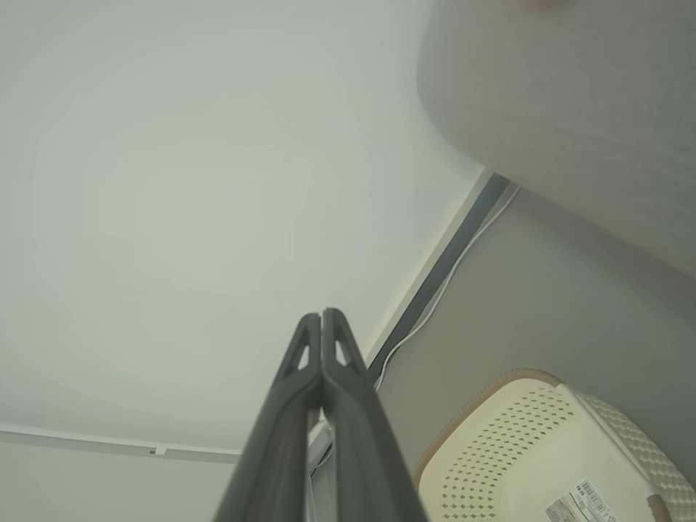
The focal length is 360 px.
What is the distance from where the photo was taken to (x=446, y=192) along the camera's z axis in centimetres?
73.7

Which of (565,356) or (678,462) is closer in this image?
(678,462)

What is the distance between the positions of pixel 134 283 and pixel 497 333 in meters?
0.685

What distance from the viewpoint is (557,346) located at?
0.545 metres

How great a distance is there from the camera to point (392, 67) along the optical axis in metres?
0.606

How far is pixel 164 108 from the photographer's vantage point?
543mm

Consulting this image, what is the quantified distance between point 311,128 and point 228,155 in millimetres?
146

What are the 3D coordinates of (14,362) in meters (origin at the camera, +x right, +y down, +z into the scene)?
(-0.697, 0.209, 0.662)

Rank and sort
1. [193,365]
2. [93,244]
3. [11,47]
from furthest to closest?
[193,365]
[93,244]
[11,47]

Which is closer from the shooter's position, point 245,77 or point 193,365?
point 245,77

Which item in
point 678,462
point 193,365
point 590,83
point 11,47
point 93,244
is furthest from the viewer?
point 193,365

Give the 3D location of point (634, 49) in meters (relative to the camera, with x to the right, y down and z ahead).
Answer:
(0.132, -0.098, 0.176)

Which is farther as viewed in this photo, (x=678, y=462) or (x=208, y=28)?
(x=208, y=28)

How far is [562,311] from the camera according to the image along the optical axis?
55.9 cm

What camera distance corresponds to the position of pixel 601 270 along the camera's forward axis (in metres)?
0.528

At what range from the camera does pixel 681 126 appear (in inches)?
6.10

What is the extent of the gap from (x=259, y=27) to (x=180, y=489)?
1031 mm

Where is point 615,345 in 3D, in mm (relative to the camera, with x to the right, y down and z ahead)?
(348, 111, 477)

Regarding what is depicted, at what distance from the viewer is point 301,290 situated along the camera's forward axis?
0.755 metres

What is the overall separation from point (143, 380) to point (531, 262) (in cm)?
83.3

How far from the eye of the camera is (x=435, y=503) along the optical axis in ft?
1.611

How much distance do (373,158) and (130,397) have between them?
753 millimetres

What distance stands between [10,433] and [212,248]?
0.692 m
